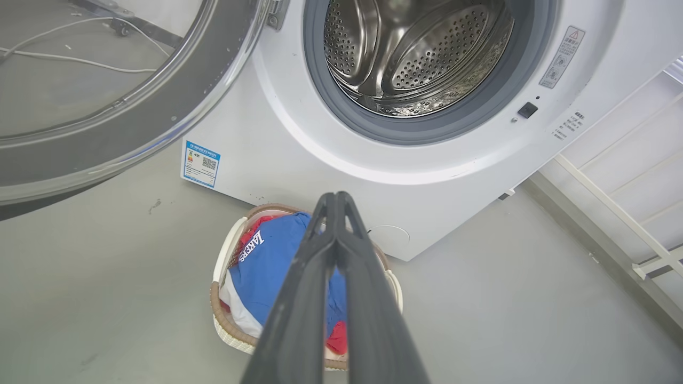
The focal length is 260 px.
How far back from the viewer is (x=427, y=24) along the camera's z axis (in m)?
0.670

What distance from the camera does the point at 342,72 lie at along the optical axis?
0.758m

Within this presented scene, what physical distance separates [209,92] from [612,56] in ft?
1.652

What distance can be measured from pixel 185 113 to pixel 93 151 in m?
0.081

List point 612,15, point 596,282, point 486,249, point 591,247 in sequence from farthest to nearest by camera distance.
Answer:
point 591,247
point 596,282
point 486,249
point 612,15

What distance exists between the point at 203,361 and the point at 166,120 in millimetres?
387

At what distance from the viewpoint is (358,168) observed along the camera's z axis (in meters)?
0.516

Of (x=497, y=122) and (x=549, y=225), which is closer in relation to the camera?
(x=497, y=122)

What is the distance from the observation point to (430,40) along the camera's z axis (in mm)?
698

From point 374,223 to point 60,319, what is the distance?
1.850 ft

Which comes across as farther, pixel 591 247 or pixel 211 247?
pixel 591 247

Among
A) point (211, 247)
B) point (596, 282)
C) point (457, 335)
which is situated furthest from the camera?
point (596, 282)

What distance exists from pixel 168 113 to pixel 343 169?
12.31 inches

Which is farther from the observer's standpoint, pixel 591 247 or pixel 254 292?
pixel 591 247

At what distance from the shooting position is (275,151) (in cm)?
49.4

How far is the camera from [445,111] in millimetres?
466

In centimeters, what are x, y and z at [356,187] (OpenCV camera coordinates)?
(3.4, 0.7, 53.5)

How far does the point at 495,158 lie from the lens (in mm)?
461

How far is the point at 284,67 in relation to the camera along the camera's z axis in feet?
1.333

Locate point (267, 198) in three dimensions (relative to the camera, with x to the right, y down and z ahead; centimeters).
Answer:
(-16.0, 3.3, 58.8)

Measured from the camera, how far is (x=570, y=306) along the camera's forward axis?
3.119 feet

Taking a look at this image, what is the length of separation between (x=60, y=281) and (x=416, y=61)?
899 millimetres

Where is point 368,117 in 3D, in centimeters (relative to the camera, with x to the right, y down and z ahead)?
(5.2, -11.8, 46.3)
